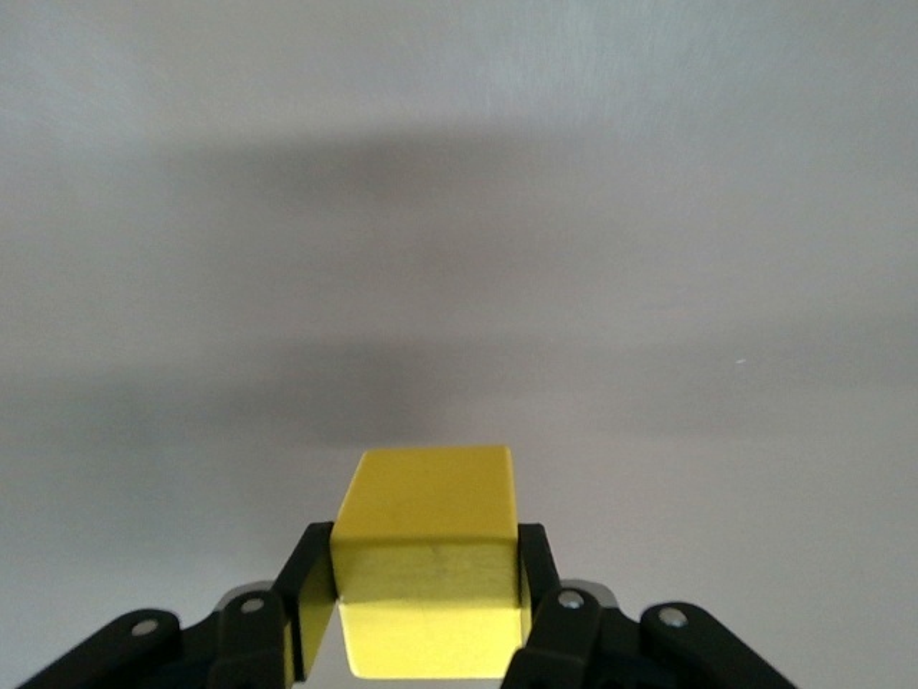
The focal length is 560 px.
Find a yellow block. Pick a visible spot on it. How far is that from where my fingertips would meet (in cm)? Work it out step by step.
Where the fingertips would meet: pixel (426, 549), depth: about 16.4 cm
Yellow block: pixel (425, 566), depth: about 13.8 cm
Forward = object depth - fingertip depth = 13.8 - 16.4 = -2.6 cm
Right of the fingertips: about 0.1 cm
Down from the fingertips: about -0.5 cm
Total distance = sqrt(forward^2 + right^2 + down^2) = sqrt((-2.6)^2 + 0.1^2 + (-0.5)^2) = 2.6 cm
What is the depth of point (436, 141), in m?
0.253
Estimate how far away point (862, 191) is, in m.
0.248
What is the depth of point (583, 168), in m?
0.253
